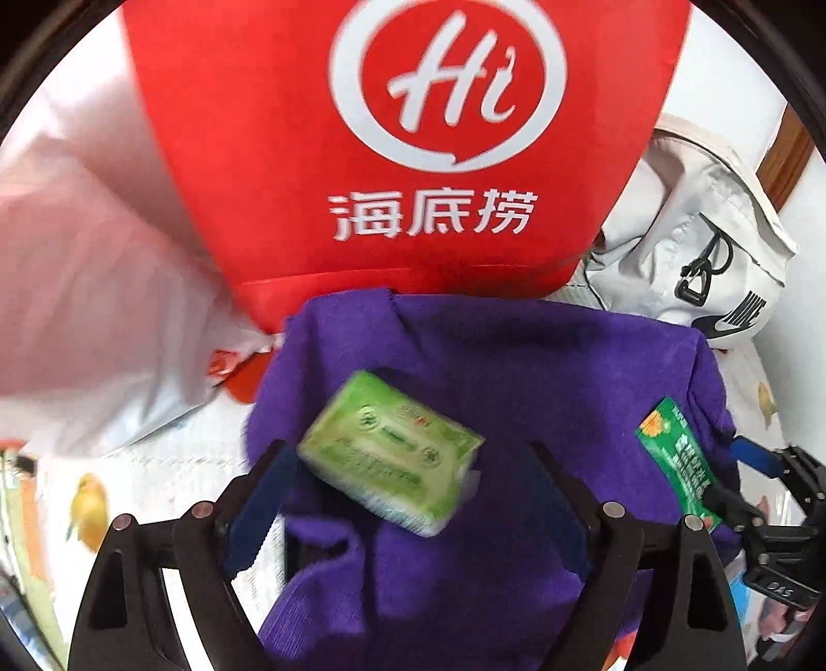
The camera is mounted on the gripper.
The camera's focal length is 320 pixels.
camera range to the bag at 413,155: 105 mm
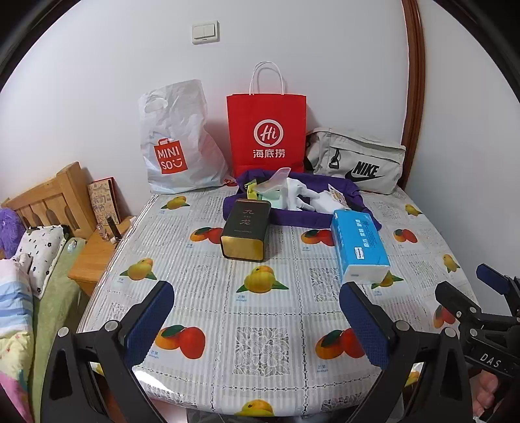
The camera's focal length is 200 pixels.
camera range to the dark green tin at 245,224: 370 mm
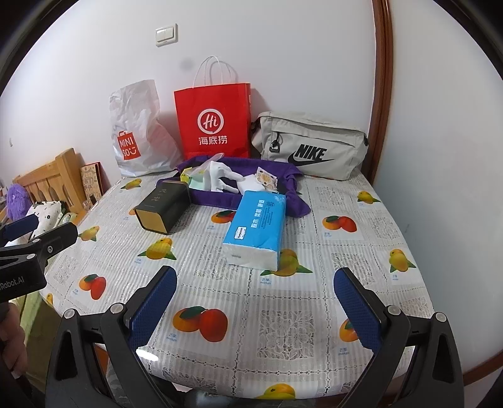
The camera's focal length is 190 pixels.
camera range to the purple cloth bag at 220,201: 454 mm
